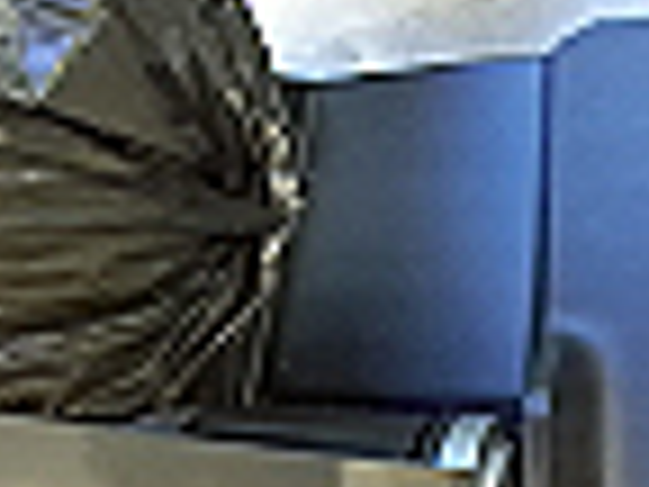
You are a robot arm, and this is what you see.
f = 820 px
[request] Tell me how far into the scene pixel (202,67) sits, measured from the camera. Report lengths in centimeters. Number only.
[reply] 36.1
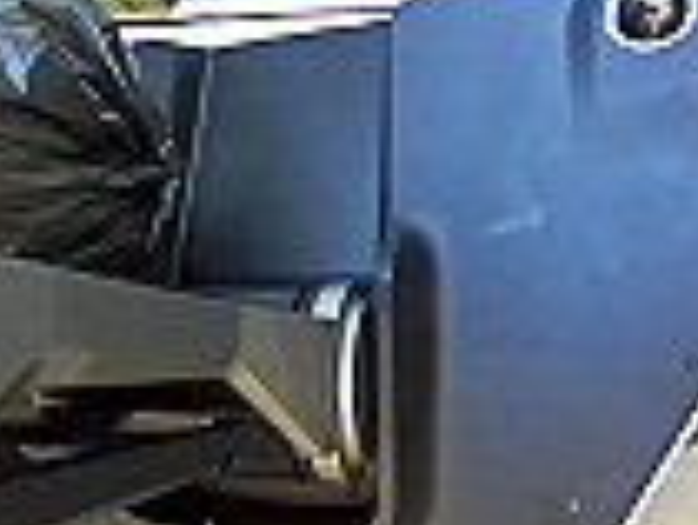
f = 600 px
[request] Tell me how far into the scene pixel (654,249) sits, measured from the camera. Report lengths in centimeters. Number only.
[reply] 39.0
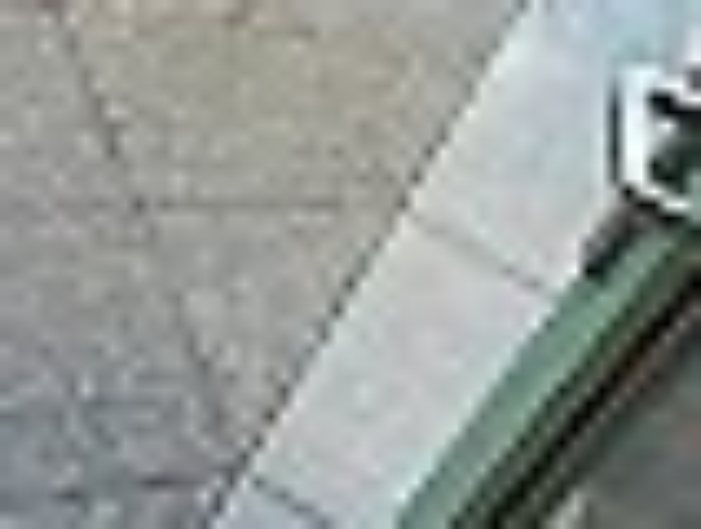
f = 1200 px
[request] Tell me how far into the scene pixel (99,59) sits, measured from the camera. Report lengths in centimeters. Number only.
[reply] 192.6
